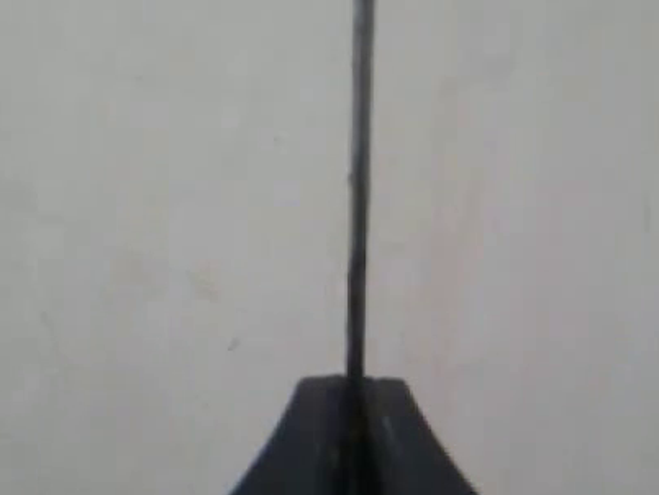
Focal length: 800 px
Q1. Compare the depth of the surface at <422, 323> and the surface at <366, 469>; which is closer to the camera? Answer in a sentence.
A1. Checking the surface at <422, 323> against the surface at <366, 469>, the one with less depth is the surface at <366, 469>.

Q2. Is the surface at <261, 210> out past 10 cm from the camera?
A2. Yep

Q3. Is the surface at <558, 131> less than 8.9 cm out from the lens?
A3. Nope

Q4. How much is the distance from the surface at <505, 202> to the surface at <366, 469>? Answer in a sentence.
A4. In the real scene, the surface at <505, 202> and the surface at <366, 469> are separated by 13.5 cm, point to point.

